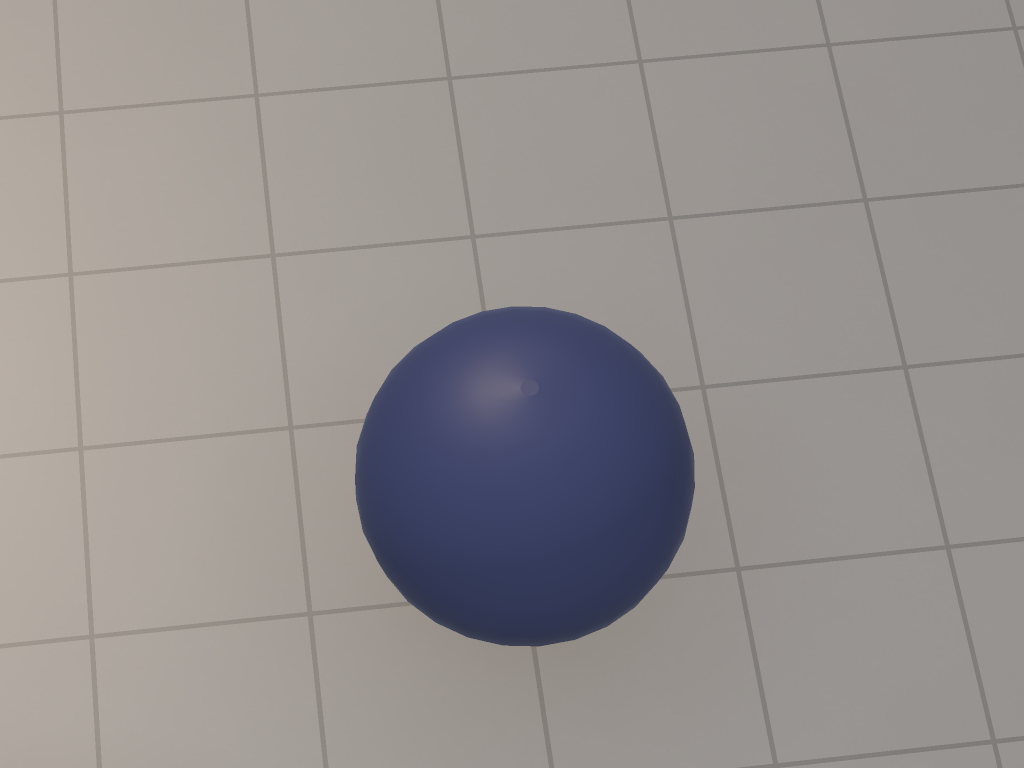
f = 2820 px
distance from camera to point (384, 435)?
Answer: About 0.456 m
How far does the ball located at (524, 476) lie from the point of view of this shot?
Answer: About 0.443 m
How far is the ball located at (524, 476) located from point (82, 725)?
Answer: About 0.093 m
From where this photo was taken, how far away is point (82, 725)?
Answer: About 0.477 m
